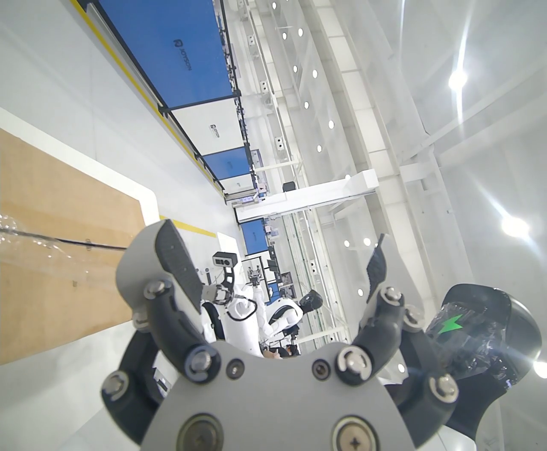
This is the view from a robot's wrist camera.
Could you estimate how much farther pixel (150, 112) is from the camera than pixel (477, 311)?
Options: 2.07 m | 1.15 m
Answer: 2.07 m
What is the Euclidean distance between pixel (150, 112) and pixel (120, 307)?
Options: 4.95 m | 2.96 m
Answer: 2.96 m
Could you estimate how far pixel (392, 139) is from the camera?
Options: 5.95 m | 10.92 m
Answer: 5.95 m
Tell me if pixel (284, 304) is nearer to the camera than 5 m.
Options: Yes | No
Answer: Yes
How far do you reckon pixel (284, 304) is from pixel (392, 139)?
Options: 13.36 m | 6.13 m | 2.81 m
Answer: 6.13 m
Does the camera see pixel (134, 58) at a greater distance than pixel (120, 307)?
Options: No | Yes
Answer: Yes
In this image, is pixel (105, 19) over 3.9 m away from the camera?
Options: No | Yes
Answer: No
